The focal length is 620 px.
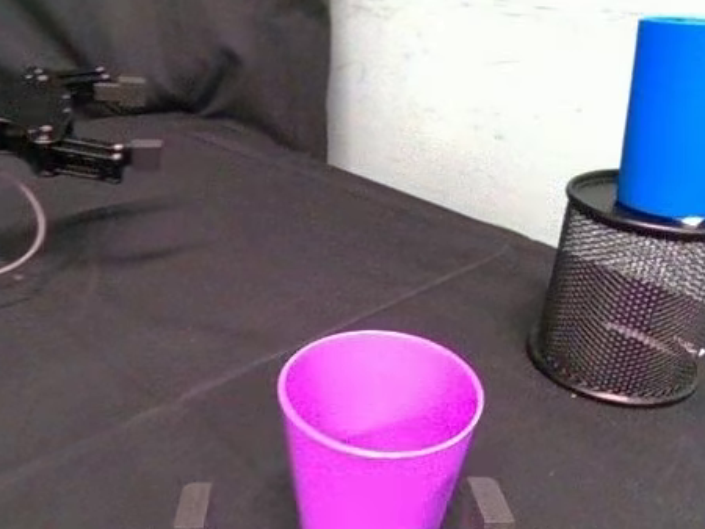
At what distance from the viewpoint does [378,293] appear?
421 mm

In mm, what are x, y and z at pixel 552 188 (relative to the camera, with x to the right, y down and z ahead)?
(246, -93, 797)

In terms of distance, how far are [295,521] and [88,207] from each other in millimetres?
392

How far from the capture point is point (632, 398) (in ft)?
1.057

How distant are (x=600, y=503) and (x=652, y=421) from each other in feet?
0.234

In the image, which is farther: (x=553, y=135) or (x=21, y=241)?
(x=553, y=135)

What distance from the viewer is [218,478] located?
0.259 m

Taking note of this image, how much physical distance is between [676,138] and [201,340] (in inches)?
10.18

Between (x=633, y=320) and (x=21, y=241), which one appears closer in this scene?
(x=633, y=320)

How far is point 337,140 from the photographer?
42.99 inches

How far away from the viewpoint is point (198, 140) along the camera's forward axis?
2.459ft

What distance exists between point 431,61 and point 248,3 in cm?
26.8

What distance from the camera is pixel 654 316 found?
0.300 metres

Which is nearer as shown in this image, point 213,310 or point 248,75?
point 213,310

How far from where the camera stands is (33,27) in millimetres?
716

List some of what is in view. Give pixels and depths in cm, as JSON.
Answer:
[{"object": "purple cup", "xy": [376, 459], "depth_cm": 16.4}]

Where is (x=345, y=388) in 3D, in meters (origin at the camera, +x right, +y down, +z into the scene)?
(-0.003, 0.046, 0.226)

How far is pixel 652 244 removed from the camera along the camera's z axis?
0.286 meters
